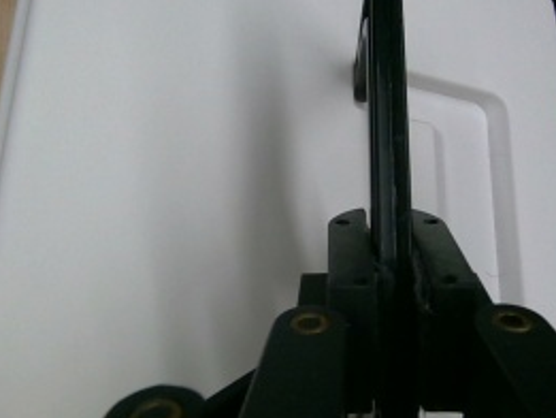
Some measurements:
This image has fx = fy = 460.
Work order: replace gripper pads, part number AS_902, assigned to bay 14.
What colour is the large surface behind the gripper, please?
White or pale grey

Distance from the spot at <252, 126> to the spot at <182, 173>? Round it.
0.03 meters

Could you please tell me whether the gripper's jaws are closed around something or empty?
The jaws are closed around a long, thin object.

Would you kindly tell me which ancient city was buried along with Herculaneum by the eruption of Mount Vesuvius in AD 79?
Pompeii

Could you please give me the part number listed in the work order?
AS_902

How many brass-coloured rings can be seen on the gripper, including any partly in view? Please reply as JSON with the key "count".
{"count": 3}

